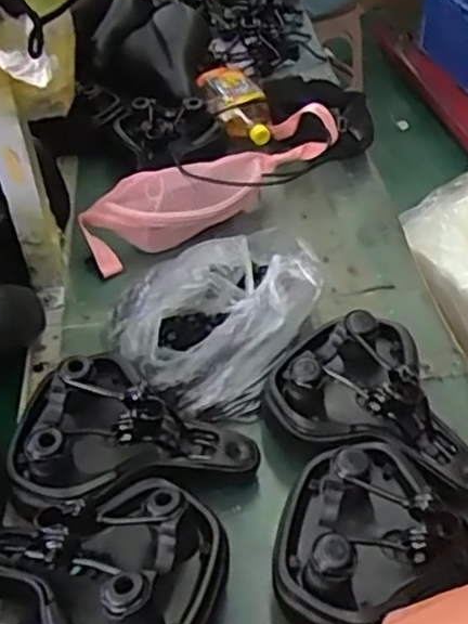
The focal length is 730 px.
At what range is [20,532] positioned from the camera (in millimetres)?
723

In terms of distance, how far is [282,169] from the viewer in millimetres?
1094

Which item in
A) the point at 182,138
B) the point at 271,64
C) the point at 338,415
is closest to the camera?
the point at 338,415

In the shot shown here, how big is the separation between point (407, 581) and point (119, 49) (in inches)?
43.62

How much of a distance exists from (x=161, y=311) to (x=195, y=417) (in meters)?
0.125

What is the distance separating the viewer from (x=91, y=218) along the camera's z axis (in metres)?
1.021

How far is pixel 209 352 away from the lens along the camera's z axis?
83.1cm

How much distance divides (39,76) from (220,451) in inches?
17.60

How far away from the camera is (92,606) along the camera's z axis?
67.5 cm

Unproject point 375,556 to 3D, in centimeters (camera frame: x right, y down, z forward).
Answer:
(12.7, 21.8, 66.9)

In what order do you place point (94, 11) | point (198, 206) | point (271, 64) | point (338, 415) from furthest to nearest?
point (271, 64) → point (94, 11) → point (198, 206) → point (338, 415)

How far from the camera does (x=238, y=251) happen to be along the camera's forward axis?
2.998ft

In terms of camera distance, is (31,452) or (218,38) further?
(218,38)

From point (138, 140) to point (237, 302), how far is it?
423mm

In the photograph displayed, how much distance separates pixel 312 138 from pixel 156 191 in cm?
27.8

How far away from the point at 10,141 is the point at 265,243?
34.0cm

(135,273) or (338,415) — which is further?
(135,273)

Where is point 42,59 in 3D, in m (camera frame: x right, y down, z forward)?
(-0.204, -0.270, 0.772)

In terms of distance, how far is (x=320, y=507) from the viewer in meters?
0.707

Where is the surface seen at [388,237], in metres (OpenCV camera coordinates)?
(0.224, -0.108, 1.049)

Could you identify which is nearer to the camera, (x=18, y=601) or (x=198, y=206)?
(x=18, y=601)

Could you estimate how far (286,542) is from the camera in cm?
69.7

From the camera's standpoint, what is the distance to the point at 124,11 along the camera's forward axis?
132.6cm
